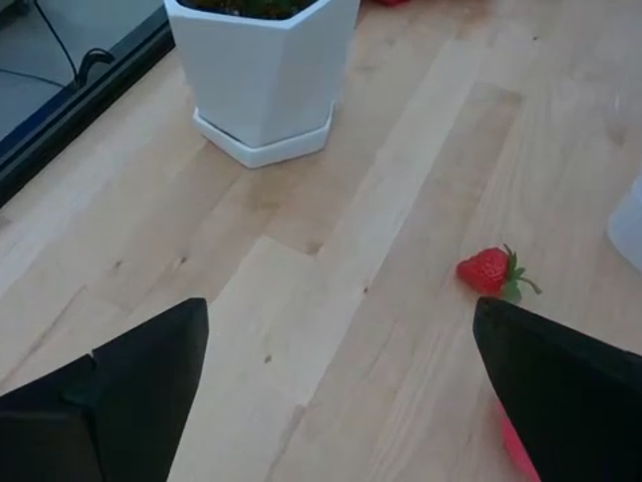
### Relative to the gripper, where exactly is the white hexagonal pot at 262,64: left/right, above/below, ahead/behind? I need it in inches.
Left: 1.5 inches, up: 2.7 inches, forward: 8.2 inches.

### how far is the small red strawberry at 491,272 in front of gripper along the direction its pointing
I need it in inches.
Around 7.0 inches.

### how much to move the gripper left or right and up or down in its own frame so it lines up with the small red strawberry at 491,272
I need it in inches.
Right: 4.6 inches, down: 2.5 inches.

